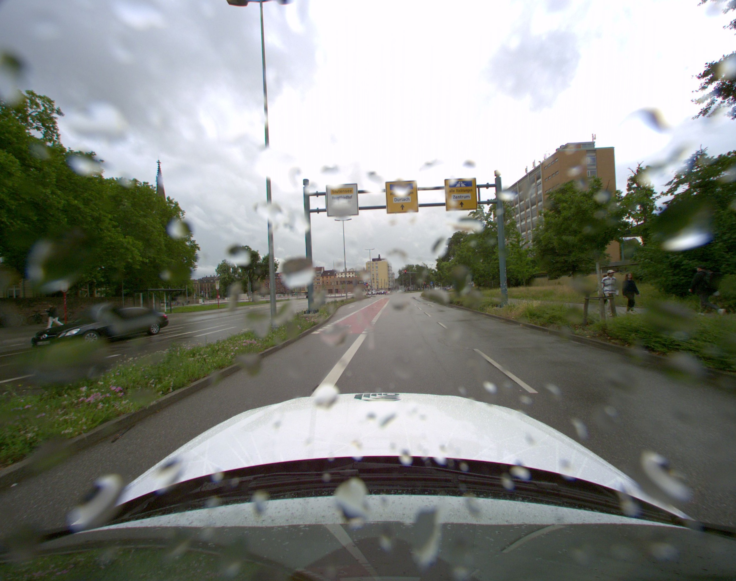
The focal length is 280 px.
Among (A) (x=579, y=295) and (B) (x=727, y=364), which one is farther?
(A) (x=579, y=295)

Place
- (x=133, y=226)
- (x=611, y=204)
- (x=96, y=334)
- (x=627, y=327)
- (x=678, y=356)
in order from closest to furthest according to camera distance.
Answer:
(x=678, y=356) < (x=627, y=327) < (x=611, y=204) < (x=96, y=334) < (x=133, y=226)

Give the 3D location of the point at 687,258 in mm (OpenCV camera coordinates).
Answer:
(15431, -1455, 13540)

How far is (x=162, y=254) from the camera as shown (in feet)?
120

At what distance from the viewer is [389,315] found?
17582 mm

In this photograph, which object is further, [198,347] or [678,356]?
[198,347]

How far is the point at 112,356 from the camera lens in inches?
330

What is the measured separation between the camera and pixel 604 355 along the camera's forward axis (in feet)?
19.2

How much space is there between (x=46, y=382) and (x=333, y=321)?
10.4m

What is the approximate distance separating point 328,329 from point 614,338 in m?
9.08

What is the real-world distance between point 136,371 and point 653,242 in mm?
23496

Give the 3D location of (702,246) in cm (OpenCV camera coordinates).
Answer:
(1577, -197, 1317)

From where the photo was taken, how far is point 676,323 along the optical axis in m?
5.32

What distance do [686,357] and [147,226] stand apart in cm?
3727

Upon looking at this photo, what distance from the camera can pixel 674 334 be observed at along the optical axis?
17.1ft

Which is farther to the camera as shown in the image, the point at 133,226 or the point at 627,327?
the point at 133,226

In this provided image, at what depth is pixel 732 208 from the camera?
41.7 ft

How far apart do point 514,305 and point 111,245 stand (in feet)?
101

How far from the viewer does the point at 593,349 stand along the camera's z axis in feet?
21.3

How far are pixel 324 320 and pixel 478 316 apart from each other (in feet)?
27.6

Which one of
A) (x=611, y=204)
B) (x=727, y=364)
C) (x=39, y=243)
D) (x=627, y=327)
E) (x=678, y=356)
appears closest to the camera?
(x=727, y=364)

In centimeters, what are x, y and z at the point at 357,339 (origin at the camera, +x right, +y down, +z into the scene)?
(-48, 158, 867)

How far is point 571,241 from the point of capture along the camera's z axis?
845cm
